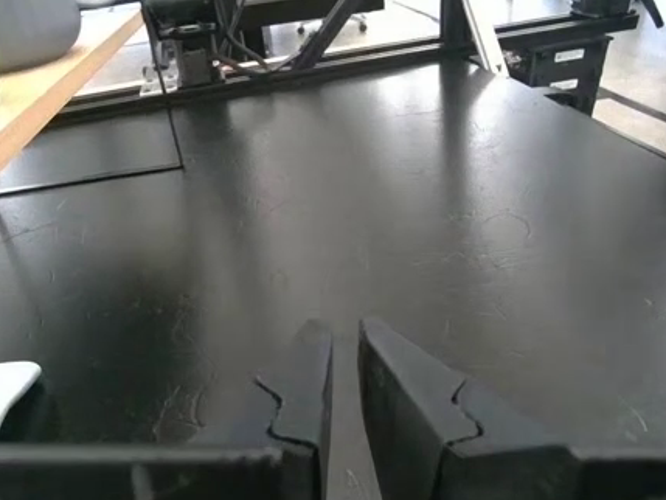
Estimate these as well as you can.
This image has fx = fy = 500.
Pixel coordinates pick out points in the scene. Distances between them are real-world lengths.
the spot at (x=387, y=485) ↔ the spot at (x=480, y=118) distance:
486 millimeters
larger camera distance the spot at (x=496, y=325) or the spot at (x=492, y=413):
The spot at (x=496, y=325)
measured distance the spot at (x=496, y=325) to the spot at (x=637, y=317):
72 millimeters
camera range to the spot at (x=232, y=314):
298 millimeters
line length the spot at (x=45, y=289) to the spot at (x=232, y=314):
144 millimeters
